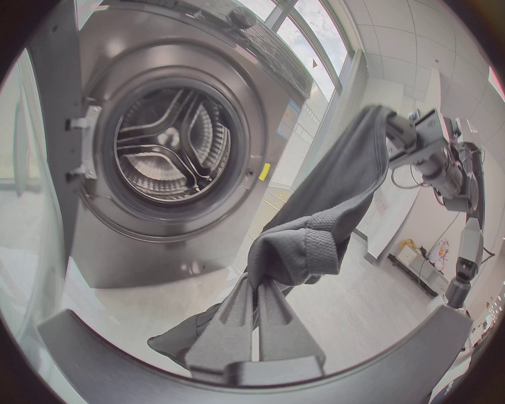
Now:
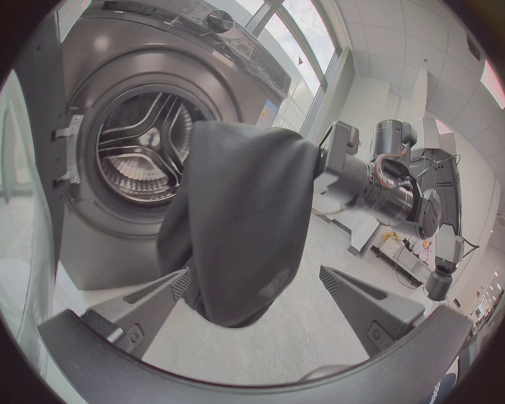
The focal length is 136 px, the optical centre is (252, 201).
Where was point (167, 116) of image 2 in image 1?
[187, 114]
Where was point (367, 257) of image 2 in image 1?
[383, 266]
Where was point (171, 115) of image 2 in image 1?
[190, 114]
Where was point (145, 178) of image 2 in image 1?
[163, 178]
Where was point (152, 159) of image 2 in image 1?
[170, 159]
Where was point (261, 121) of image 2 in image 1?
[285, 122]
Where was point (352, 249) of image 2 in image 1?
[368, 256]
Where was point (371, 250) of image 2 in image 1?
[388, 258]
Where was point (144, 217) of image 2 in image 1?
[163, 216]
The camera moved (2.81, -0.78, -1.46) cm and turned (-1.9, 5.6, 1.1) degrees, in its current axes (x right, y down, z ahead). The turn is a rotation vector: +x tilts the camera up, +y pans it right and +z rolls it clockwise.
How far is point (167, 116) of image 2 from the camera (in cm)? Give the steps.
Same point in image 1: (187, 114)
Lens distortion: too large to triangulate
Estimated depth ≈ 40.6 cm
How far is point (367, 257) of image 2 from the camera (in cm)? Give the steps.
Same point in image 1: (383, 266)
Lens distortion: too large to triangulate
Estimated depth ≈ 149.0 cm
